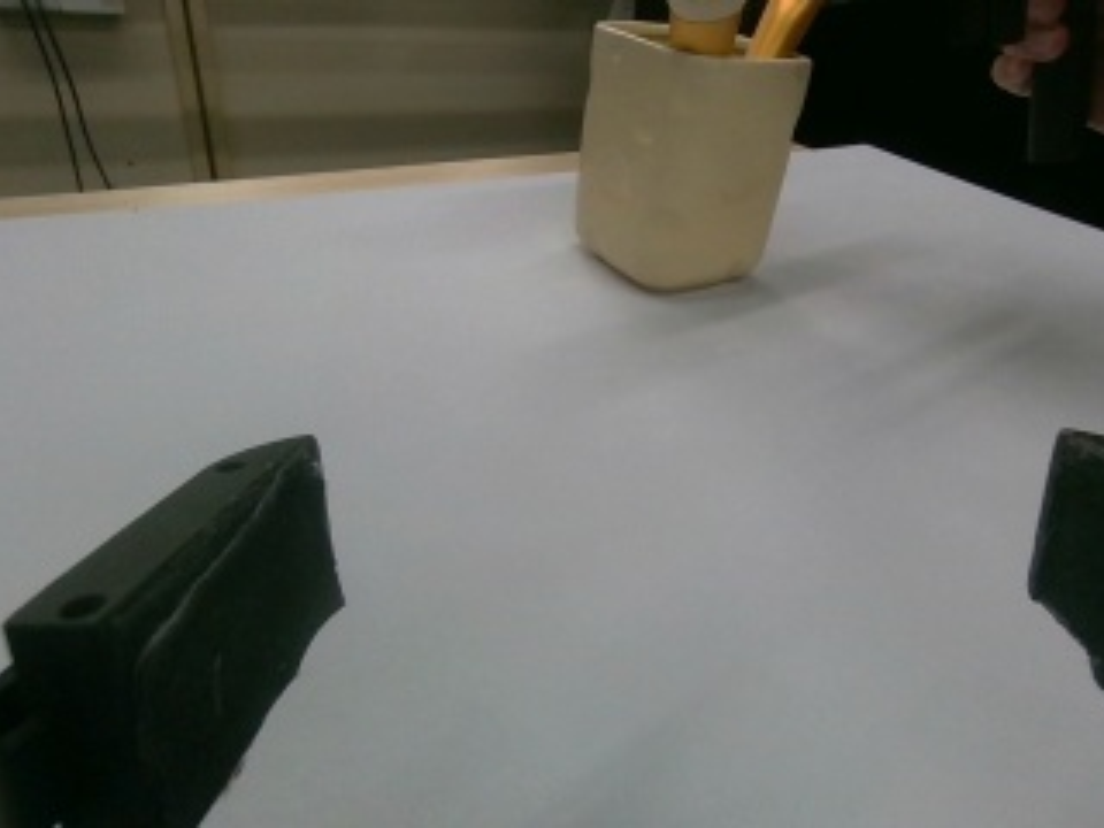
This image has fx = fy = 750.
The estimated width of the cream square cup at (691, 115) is 96 mm.
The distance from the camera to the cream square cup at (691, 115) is 313 mm.
